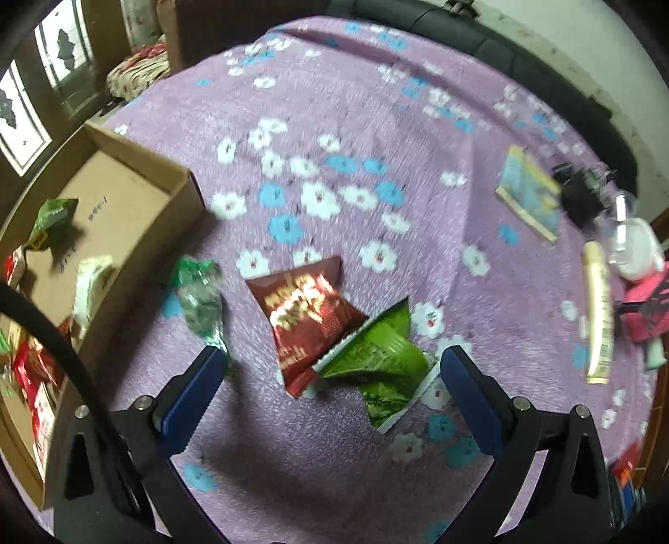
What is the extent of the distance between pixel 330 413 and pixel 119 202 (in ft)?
0.682

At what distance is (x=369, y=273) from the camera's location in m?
0.141

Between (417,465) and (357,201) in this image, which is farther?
(357,201)

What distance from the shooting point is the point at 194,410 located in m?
0.075

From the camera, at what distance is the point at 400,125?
0.671 ft

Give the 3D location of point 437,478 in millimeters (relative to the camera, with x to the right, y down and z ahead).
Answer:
(60, 116, 104)

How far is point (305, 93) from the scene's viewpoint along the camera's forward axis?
209 millimetres

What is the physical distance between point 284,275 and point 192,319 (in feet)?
0.171

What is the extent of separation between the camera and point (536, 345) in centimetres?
13.7

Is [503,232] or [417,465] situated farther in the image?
[503,232]

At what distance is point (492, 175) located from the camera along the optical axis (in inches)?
7.72

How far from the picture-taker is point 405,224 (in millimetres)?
158

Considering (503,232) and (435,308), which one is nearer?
(435,308)

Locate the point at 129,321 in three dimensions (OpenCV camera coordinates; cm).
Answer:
(-12.2, 2.7, 11.8)

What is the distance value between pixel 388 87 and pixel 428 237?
0.701ft

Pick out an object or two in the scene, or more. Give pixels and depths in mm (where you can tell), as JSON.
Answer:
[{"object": "green snack bag", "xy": [383, 356], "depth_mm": 99}, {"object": "small green-and-clear wrapped candy", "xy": [200, 295]}, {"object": "green packet", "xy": [52, 220]}, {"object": "cardboard box", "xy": [126, 197], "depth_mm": 145}, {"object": "dark red snack bag", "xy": [305, 310], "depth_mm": 104}]

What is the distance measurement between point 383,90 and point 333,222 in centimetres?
20.3

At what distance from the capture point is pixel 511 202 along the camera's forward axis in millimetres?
182
